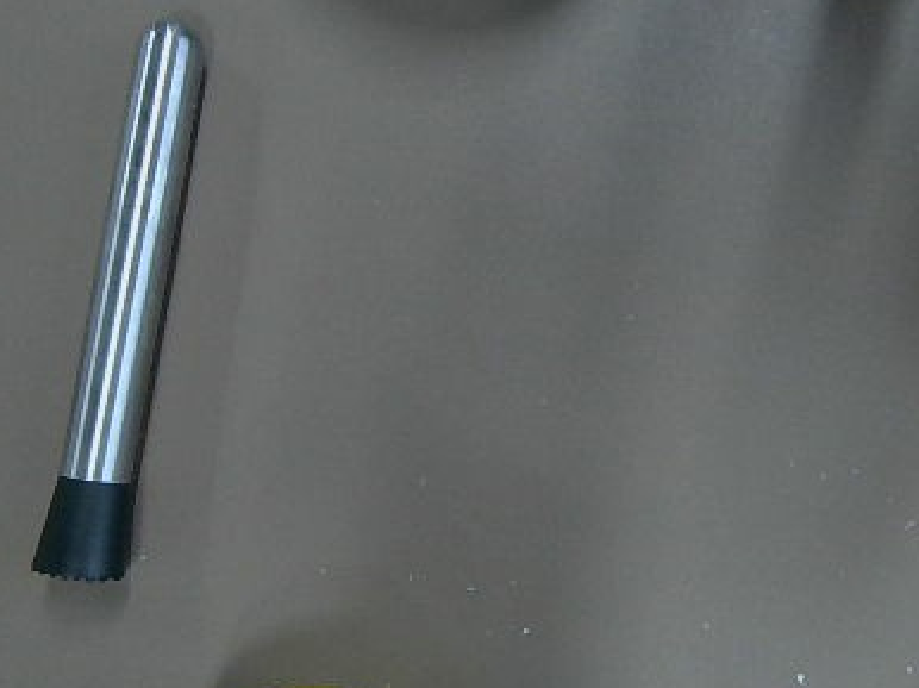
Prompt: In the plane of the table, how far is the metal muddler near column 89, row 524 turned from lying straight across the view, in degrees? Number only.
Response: 82

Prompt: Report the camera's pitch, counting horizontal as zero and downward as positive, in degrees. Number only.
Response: 80

